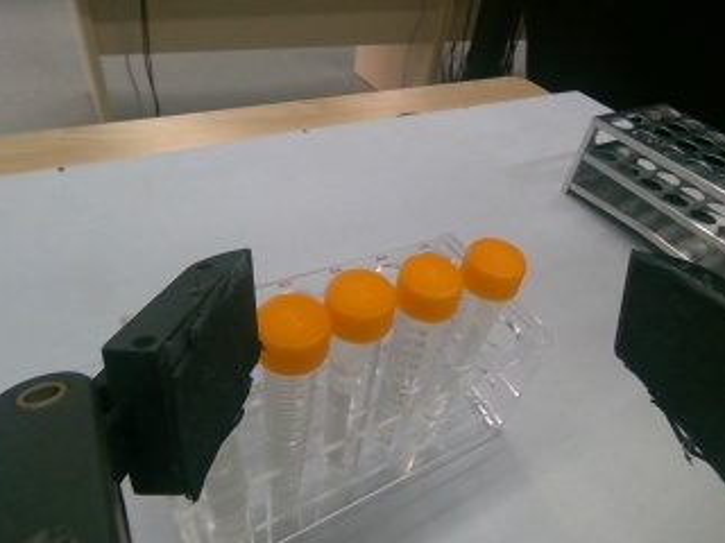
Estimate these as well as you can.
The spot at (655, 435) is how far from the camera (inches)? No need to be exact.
I'd say 10 in.
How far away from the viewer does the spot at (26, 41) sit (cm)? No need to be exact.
Around 225 cm.
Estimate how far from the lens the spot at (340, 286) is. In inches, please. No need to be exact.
The camera is 6 in from the spot at (340, 286).
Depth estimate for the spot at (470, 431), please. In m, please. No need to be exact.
The depth is 0.25 m.
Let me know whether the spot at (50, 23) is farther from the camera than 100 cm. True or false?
True
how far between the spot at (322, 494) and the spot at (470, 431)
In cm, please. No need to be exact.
Looks like 8 cm.
